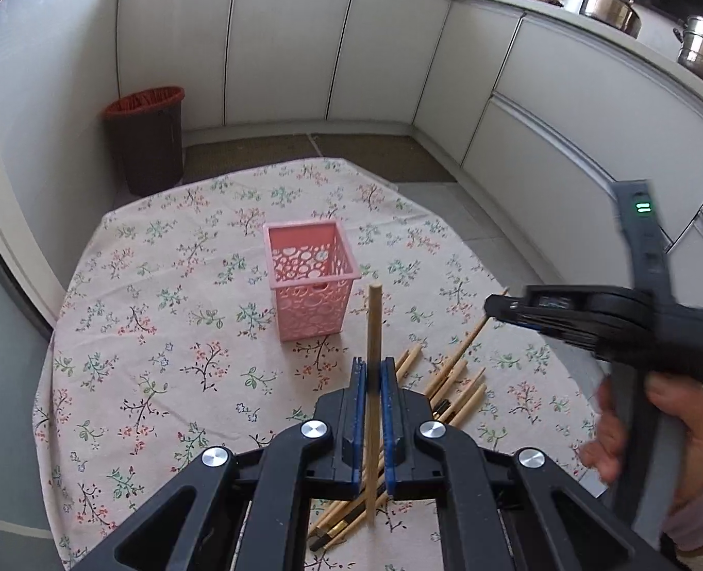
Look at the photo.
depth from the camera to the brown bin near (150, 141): 71 centimetres
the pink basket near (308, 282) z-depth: 26 centimetres
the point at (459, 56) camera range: 91 centimetres
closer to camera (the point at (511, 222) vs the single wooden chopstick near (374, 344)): The single wooden chopstick near (374, 344)
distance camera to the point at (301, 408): 29 centimetres
